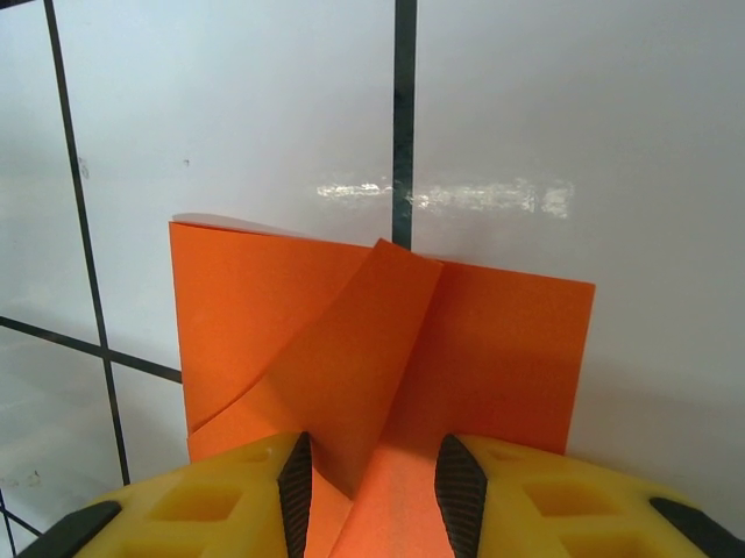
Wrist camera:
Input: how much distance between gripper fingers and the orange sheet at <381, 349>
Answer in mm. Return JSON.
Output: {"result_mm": 22}
